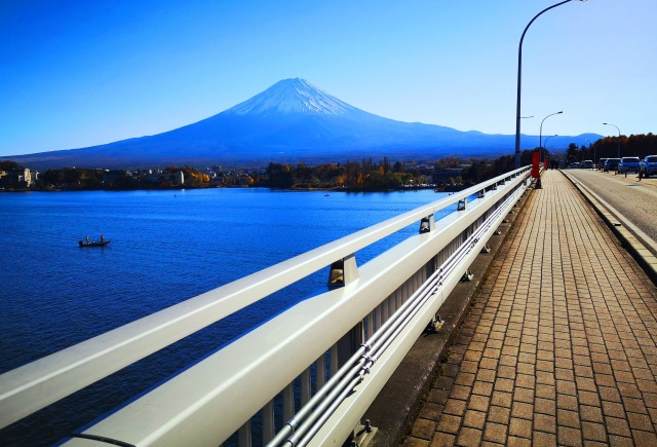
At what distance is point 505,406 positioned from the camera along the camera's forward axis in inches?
128

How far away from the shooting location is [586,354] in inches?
162

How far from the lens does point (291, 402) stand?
2.24 m

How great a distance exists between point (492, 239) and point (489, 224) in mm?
806

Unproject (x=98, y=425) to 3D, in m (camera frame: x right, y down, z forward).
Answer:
(-0.55, 0.49, 1.22)

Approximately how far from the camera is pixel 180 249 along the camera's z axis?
70.2m

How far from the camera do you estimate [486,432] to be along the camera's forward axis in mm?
2947

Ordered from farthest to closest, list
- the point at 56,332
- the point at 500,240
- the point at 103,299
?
the point at 103,299 → the point at 56,332 → the point at 500,240

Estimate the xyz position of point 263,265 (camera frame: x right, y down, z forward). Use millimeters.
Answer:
(-7117, 4595, 55688)

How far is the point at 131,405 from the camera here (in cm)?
133

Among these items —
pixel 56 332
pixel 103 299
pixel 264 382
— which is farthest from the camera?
pixel 103 299

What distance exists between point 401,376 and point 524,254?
575 cm

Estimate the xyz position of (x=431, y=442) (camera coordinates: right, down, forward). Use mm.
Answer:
(573, 1214, 2832)

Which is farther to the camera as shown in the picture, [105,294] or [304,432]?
[105,294]

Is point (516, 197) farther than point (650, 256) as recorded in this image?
Yes

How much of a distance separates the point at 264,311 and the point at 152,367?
967cm

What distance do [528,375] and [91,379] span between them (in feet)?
11.0

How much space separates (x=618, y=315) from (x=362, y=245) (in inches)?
143

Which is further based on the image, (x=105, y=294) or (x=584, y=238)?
(x=105, y=294)

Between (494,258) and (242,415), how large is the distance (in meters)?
6.99

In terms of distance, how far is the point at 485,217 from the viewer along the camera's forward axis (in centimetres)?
894

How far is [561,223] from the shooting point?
12.2 meters

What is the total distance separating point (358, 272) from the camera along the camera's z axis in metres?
3.00
